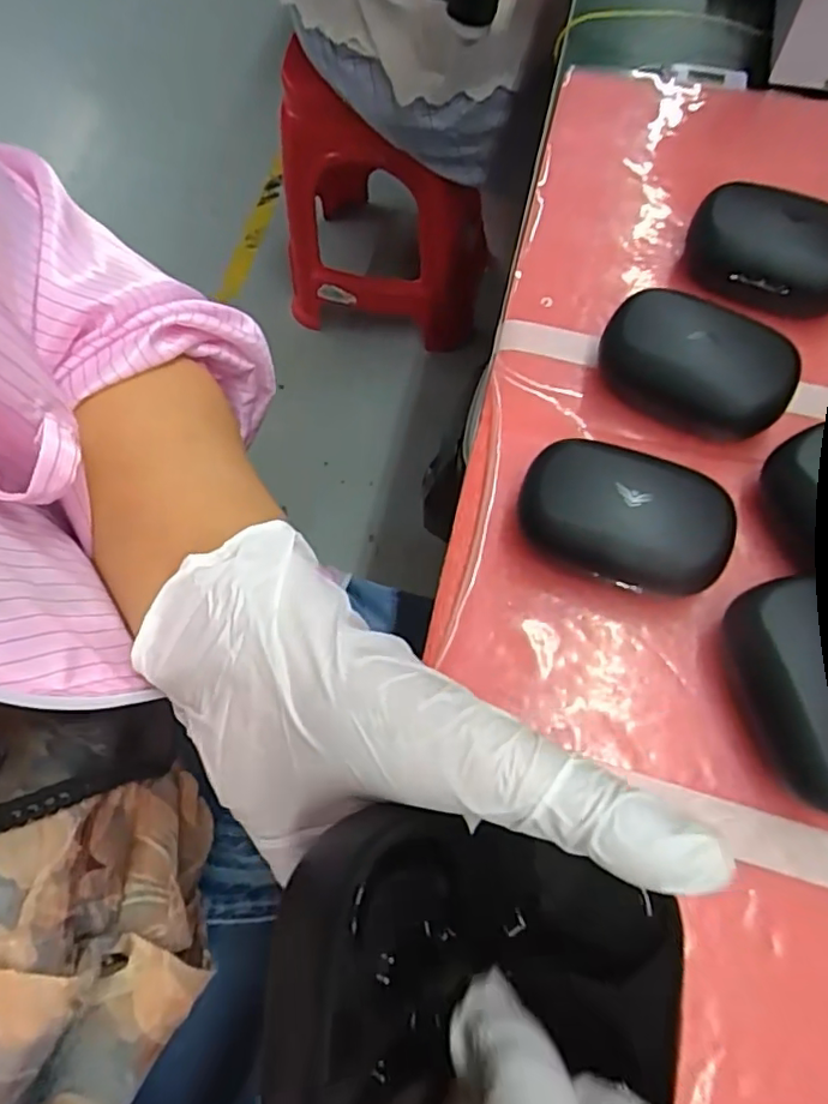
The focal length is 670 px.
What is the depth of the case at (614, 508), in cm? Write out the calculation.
Edge pixels: (522, 482), (732, 553)
Actual span ≈ 9.4 cm
Span in pixels = √((732 - 522)² + (553 - 482)²) = 222 px
Depth = focal length · actual span / span in pixels = 670 · 9.4 / 222 = 28.4 cm
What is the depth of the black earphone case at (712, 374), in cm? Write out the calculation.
Edge pixels: (603, 330), (791, 401)
Actual span ≈ 9.4 cm
Span in pixels = √((791 - 603)² + (401 - 330)²) = 201 px
Depth = focal length · actual span / span in pixels = 670 · 9.4 / 201 = 31.3 cm
